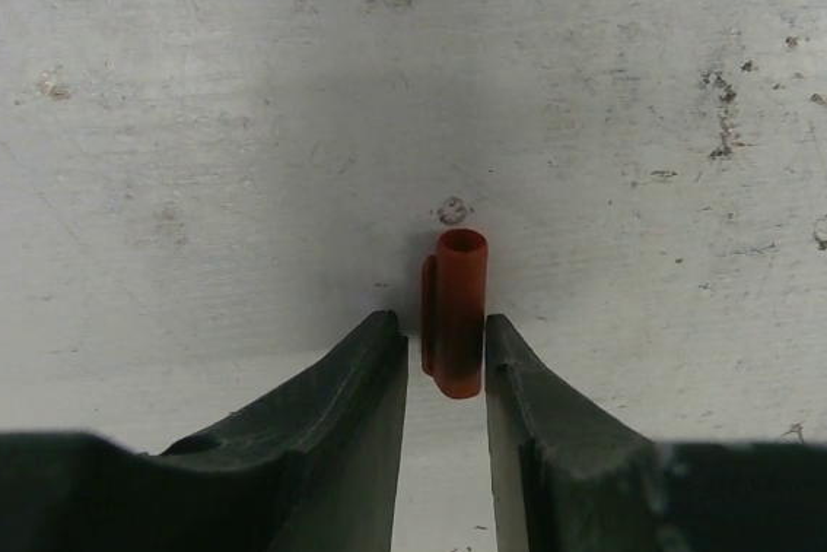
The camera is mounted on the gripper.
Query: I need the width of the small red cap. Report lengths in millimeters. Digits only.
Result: 15
